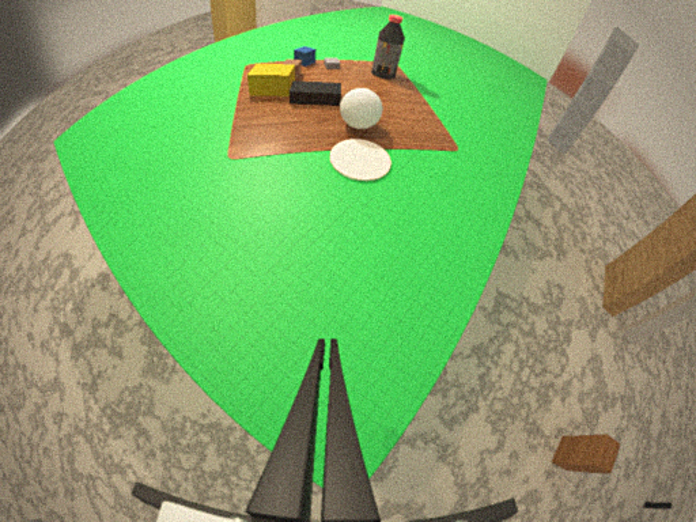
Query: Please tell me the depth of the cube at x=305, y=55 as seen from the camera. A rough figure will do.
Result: 21 in
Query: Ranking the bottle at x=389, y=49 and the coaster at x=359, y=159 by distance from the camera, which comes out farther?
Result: the bottle
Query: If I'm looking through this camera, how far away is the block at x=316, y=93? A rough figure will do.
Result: 18 in
